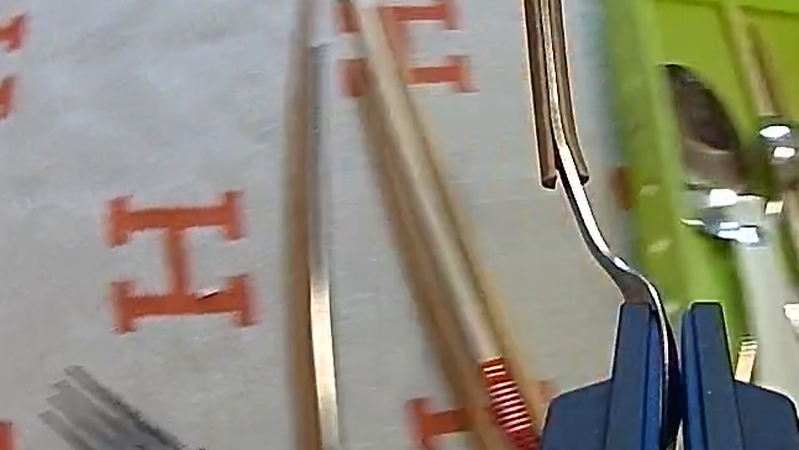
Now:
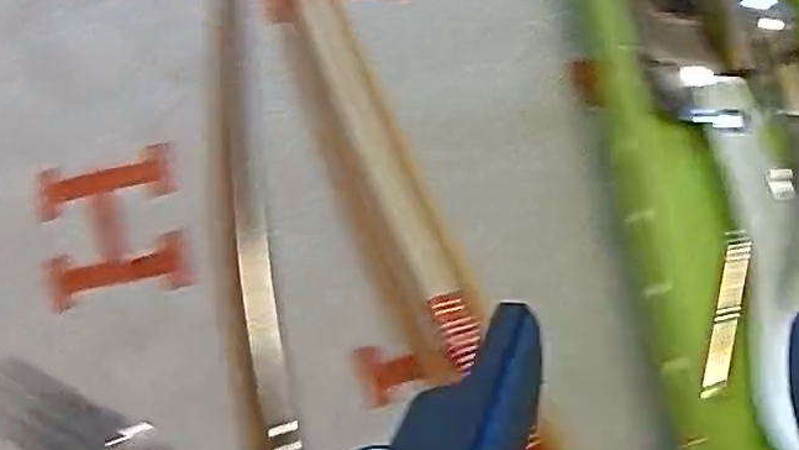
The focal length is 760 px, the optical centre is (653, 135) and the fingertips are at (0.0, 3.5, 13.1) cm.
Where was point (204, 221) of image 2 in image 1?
[273, 269]
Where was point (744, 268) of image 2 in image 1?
[751, 362]
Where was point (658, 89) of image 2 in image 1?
[693, 207]
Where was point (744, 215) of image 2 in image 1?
[755, 317]
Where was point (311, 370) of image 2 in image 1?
[361, 414]
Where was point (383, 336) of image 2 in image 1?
[433, 390]
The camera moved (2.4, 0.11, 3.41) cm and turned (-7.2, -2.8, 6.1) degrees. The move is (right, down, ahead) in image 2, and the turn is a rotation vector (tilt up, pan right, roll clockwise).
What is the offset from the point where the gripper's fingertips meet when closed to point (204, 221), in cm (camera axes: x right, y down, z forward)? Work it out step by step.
In image 1: (273, 269)
Lens distortion: too large to triangulate
Estimated depth ≈ 18.7 cm
Right of the camera ≈ -12.7 cm
Down from the camera ≈ 2.4 cm
From the fingertips = (right, down, depth) - fingertips = (-12.7, 2.4, 18.7) - (0.0, 3.5, 13.1) = (-12.7, -1.1, 5.6) cm
Between the fingers? no
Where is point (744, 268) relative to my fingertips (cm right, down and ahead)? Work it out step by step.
In image 1: (751, 362)
Lens distortion: small
With the camera's turn undone = (751, 362) rotated by (7.2, 2.8, -6.1) degrees = (804, 250)
Shift in x = 804 - 744 = 60 px
Pixels from centre = 804 - 653 = 151 px
Depth = (focal length * move right - pixels from centre * move ahead) / shift = (760 * 2.4 - 151 * 3.41) / 60 = (1824 - 514.91) / 60 = 1309.09 / 60 = 21.8 cm
Right of the camera = (x - centre x) * depth / focal length = (744 - 653) * 21.8 / 760 = 2.6 cm
Down from the camera = (y - centre y) * depth / focal length = (268 - 135) * 21.8 / 760 = 3.8 cm
From the fingertips = (right, down, depth) - fingertips = (2.6, 3.8, 21.8) - (0.0, 3.5, 13.1) = (2.6, 0.3, 8.7) cm
Between the fingers? no
